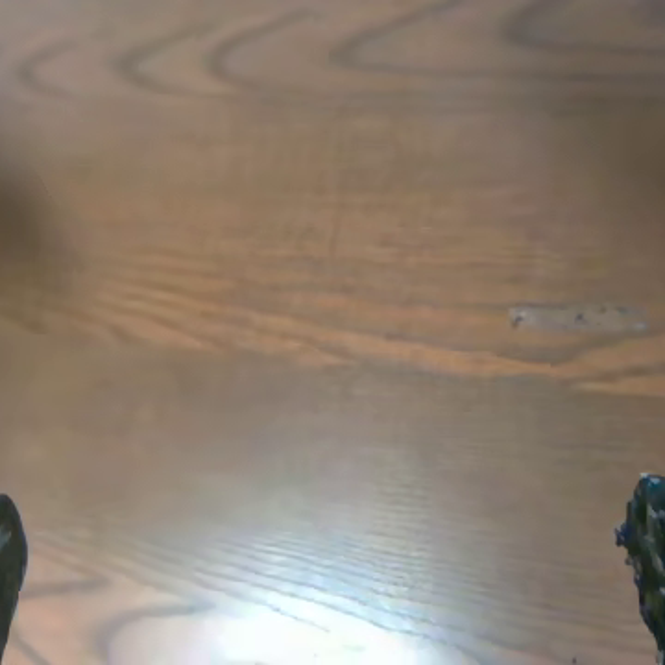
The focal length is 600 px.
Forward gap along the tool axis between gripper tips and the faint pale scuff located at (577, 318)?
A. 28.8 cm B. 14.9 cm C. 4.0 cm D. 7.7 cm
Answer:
A. 28.8 cm
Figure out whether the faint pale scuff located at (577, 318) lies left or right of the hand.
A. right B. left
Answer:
A. right
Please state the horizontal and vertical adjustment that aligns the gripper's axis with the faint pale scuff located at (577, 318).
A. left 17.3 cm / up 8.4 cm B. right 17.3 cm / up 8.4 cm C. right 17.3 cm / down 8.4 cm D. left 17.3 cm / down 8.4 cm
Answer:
C. right 17.3 cm / down 8.4 cm
